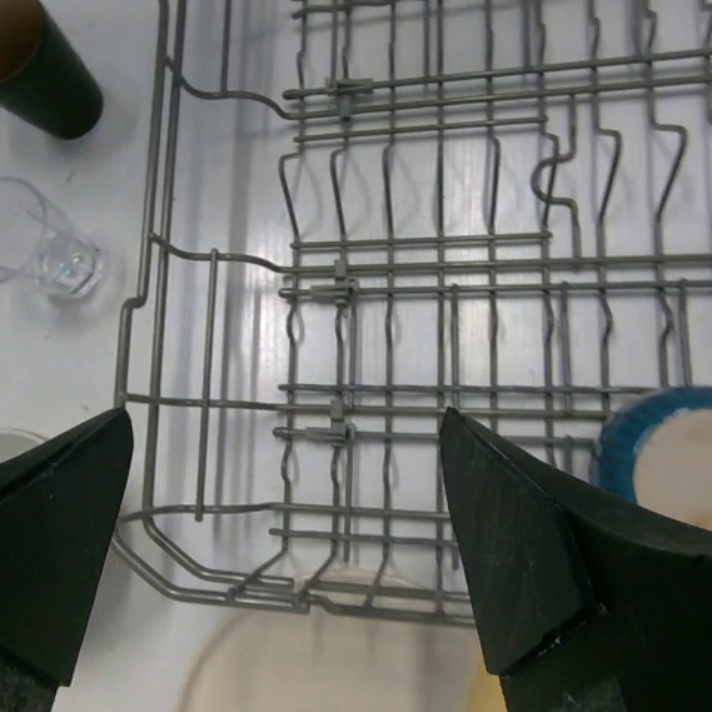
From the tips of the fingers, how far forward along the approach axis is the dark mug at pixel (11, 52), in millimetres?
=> Roughly 311 millimetres
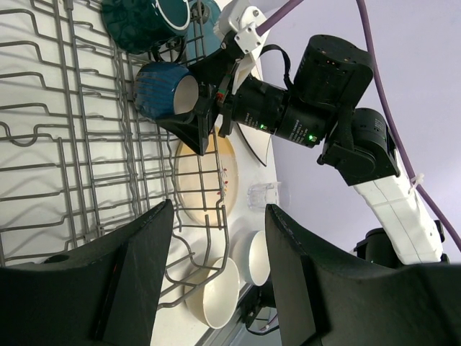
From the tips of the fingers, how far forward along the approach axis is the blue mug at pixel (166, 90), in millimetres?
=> Roughly 229 millimetres
